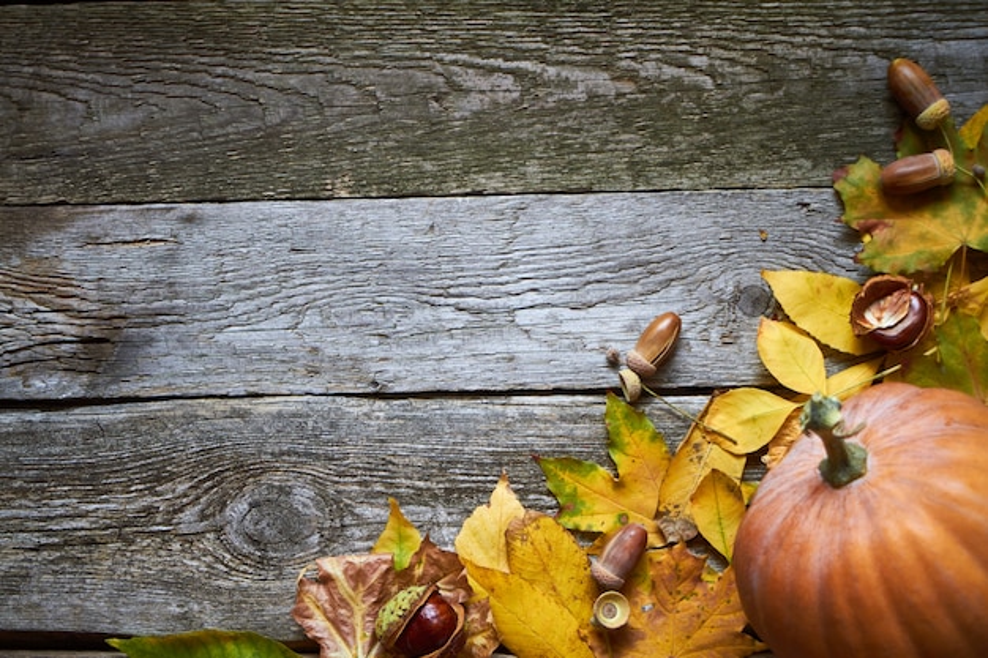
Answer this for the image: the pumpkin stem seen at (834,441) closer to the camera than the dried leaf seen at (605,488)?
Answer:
yes
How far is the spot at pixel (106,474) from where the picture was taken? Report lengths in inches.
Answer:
28.4 inches
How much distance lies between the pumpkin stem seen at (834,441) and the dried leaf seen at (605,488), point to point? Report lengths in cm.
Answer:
13.6 centimeters
